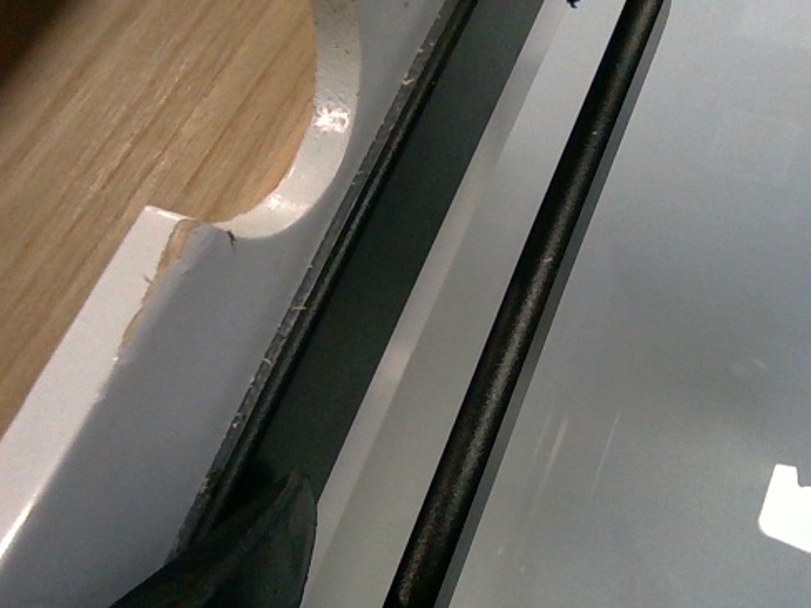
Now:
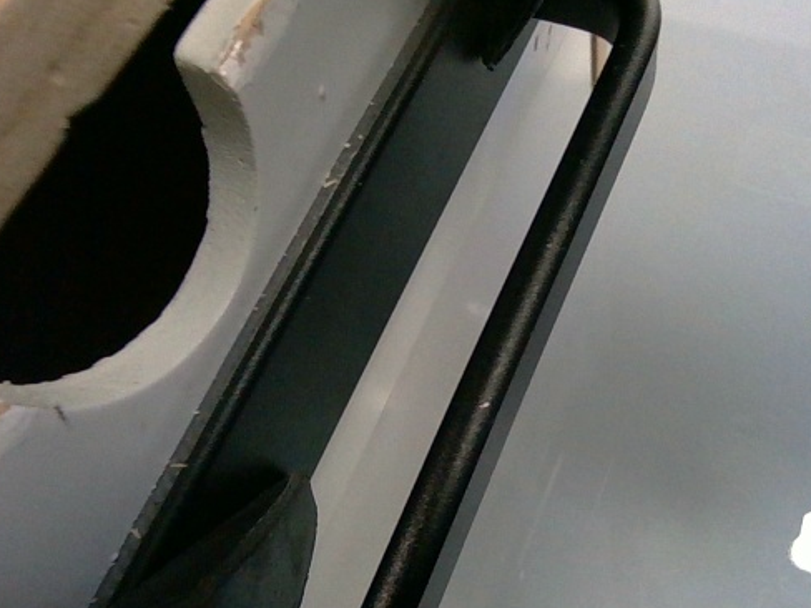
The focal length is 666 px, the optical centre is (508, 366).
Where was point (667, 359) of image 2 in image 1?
[478, 243]
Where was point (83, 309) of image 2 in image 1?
out of view
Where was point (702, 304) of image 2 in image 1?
[511, 197]
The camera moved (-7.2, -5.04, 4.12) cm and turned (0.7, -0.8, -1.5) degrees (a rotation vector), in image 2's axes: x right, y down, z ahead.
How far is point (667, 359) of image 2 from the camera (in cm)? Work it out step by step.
Same point in image 1: (478, 243)
Lens distortion: small
With the camera's turn undone = (478, 243) rotated by (-0.7, 0.8, 1.5) degrees = (490, 251)
Shift in x = 490 - 667 = -177 px
Pixels from centre = 490 - 508 = -18 px
Depth = (focal length · move right - pixels from centre · move ahead) / shift = (666 · (-7.2) - (-18) · 4.12) / (-177) = (-4795.2 - (-74.16)) / (-177) = -4721.04 / (-177) = 26.7 cm
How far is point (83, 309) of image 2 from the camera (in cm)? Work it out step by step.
Same point in image 1: out of view, so can't triangulate
Depth by eye ≈ 7.5 cm
